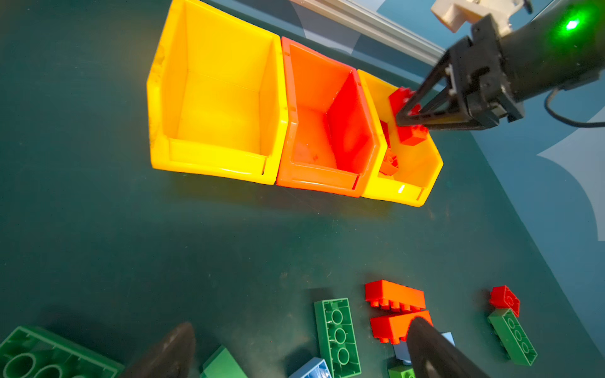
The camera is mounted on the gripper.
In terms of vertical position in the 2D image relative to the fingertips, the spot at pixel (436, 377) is further down.
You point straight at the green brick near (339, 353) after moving 4.2 cm right and 12.3 cm down.
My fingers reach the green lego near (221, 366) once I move 5.5 cm left, 7.9 cm down and 2.9 cm forward.
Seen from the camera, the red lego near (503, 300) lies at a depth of 32.8 cm.
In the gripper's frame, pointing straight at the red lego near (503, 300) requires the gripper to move down.
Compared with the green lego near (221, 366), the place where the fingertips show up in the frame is higher.
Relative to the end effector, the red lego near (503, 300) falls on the right.
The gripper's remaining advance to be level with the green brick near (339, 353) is 6.2 cm.
